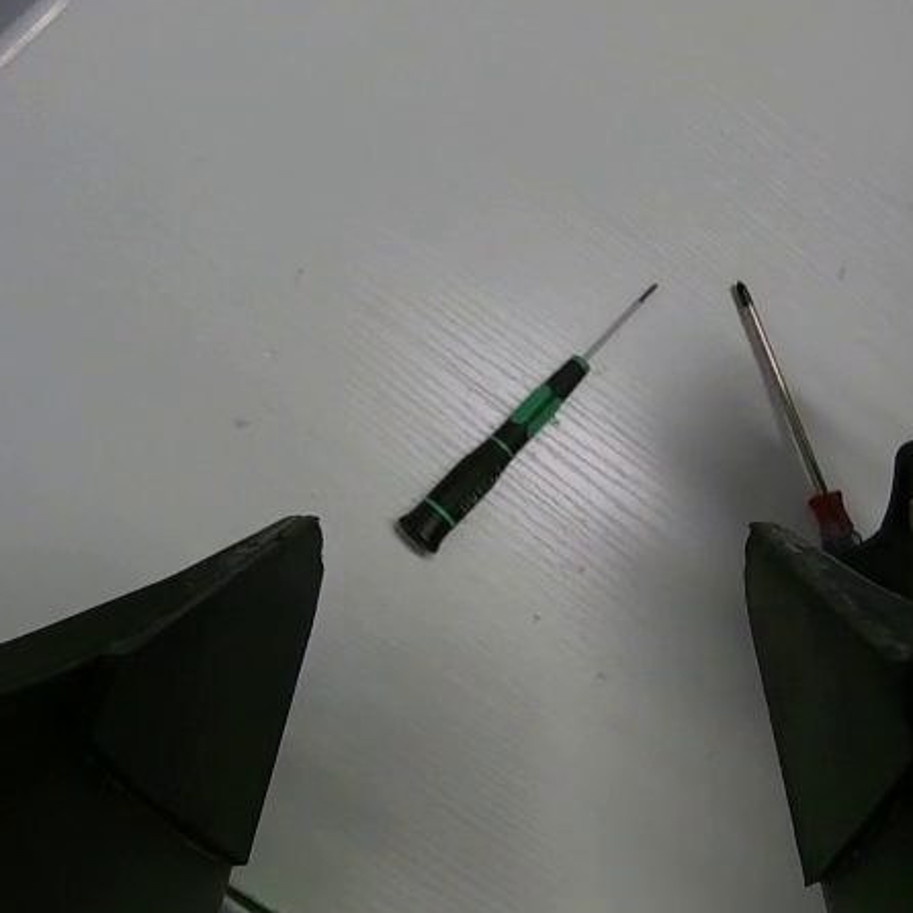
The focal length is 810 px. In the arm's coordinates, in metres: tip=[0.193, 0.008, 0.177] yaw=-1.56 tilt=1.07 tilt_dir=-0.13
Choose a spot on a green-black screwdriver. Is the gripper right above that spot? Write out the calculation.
Green-black screwdriver: pixel (461, 490)
Spot straight below the gripper: (439, 563)
Gap right in the picture ≈ 0.006 m
Gap up in the picture ≈ 0.027 m
Picture right, in the arm's axes = (cos(yaw), sin(yaw)) = (cos(-1.56), sin(-1.56)) = (0.011, -1.000)
Picture up, in the arm's axes = (-sin(yaw), cos(yaw)) = (1.000, 0.011)
Move = gap right × picture right + gap up × picture up = 0.006 × (0.011, -1.000) + 0.027 × (1.000, 0.011) = (0.027, -0.006) m
Target = tip + move = (0.193, 0.008) + (0.027, -0.006) = (0.220, 0.002) m
Distance to move = √(0.027² + (-0.006)²) = 0.028 m
Lined up (within 0.02 m)? 0.028 ≥ 0.02, so no
